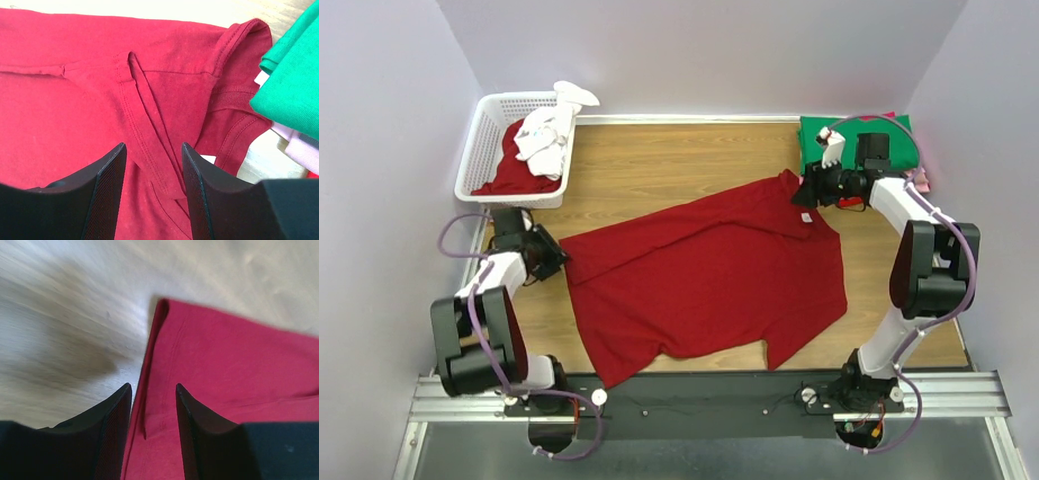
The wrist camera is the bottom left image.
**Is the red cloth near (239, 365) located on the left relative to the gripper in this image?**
no

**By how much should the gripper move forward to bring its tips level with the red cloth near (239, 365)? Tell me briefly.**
5.9 cm forward.

